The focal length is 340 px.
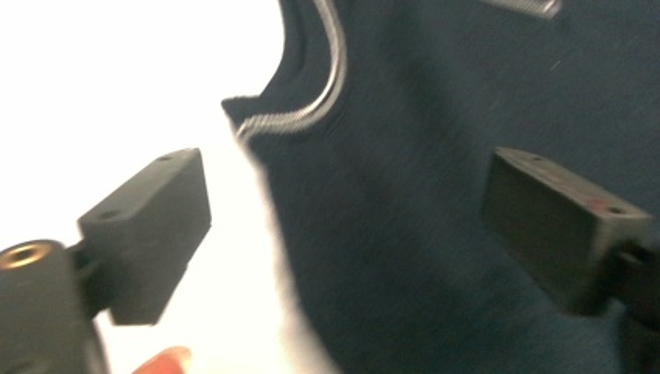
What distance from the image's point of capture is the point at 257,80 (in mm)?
178

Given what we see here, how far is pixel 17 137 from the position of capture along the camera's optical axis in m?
0.14

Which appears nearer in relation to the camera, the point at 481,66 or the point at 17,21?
the point at 17,21

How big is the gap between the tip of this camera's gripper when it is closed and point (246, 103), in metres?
0.08

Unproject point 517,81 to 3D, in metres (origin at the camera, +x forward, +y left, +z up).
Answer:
(0.214, -0.119, 0.067)

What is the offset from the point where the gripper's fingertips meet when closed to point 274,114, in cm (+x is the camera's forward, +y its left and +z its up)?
(5.9, 3.2, 3.1)

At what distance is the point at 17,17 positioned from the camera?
0.17 metres

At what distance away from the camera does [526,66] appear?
224mm

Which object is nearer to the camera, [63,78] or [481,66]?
[63,78]

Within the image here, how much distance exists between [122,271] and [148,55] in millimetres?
147

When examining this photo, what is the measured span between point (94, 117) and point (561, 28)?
0.32 metres

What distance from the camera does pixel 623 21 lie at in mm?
282

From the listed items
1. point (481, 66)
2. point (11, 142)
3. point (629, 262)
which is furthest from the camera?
point (481, 66)

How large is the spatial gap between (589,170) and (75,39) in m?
0.28

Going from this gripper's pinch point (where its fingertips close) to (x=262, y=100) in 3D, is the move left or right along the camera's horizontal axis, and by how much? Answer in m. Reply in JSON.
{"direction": "left", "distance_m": 0.039}

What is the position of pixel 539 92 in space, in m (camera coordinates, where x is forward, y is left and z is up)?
(0.213, -0.133, 0.060)

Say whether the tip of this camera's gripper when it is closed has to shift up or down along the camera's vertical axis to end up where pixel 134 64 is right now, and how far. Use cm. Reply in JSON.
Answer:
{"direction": "up", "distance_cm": 5.7}

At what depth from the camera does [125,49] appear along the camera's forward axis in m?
0.17

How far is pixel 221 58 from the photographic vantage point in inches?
7.19

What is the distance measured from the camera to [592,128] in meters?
0.20

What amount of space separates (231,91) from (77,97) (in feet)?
0.22

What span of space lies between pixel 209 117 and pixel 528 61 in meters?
0.21

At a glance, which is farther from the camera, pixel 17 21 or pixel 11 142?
pixel 17 21

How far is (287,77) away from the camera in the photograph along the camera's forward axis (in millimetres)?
184

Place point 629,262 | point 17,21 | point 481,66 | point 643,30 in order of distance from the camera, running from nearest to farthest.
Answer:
point 629,262 < point 17,21 < point 481,66 < point 643,30

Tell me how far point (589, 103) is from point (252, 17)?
21.9cm

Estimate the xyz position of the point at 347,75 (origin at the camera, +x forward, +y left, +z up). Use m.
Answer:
(0.190, -0.010, 0.063)
